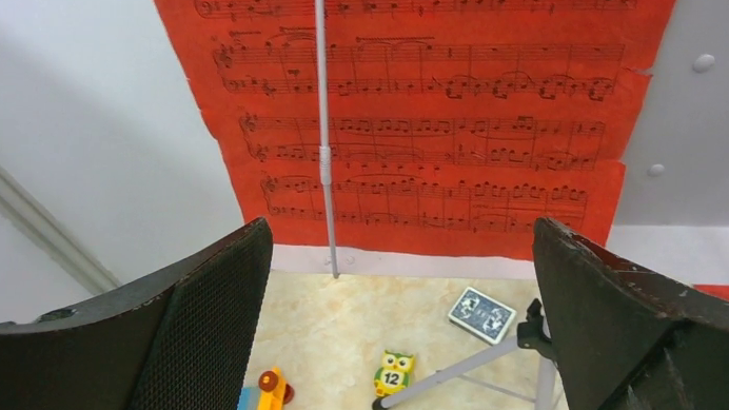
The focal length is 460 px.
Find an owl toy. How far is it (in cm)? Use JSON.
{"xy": [393, 374], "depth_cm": 66.9}
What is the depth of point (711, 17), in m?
0.175
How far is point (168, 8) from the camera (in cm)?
19.0
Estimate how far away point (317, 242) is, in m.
0.278
